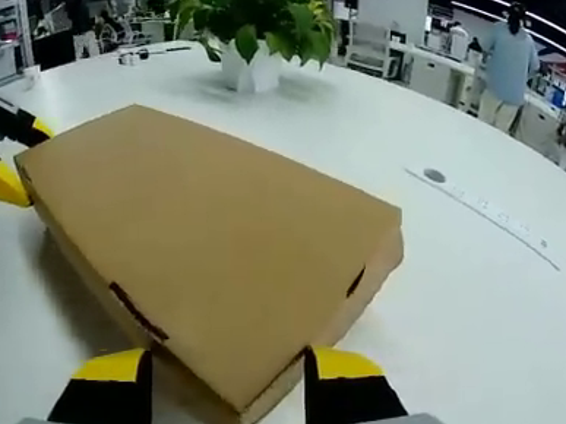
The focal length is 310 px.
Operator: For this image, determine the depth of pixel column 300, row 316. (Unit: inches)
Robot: 4.7 inches
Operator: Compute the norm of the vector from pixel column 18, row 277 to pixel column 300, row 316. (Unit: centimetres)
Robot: 26.7 centimetres
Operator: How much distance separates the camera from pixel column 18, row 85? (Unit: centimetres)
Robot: 87.5 centimetres
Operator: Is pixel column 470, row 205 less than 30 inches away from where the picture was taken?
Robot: Yes
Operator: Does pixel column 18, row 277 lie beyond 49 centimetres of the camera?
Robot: No
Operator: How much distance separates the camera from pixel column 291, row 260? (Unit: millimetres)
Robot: 141 millimetres
